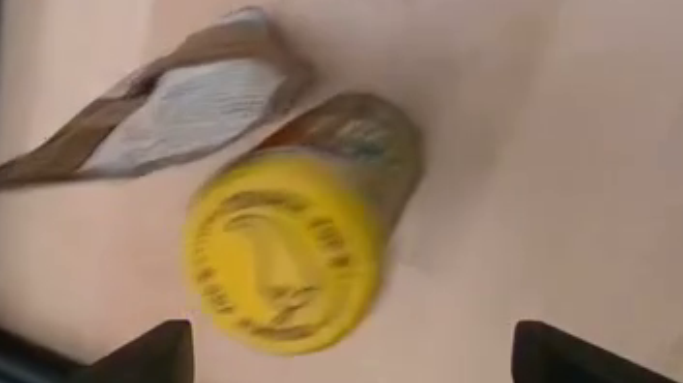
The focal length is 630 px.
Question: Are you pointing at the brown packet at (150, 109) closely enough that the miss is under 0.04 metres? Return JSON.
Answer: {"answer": false}

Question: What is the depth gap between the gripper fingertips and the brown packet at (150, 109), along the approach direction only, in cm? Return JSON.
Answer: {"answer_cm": 7.2}

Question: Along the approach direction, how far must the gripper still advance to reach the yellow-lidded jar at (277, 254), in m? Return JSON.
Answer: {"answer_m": 0.033}

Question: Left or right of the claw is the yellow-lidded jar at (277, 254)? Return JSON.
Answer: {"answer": "left"}

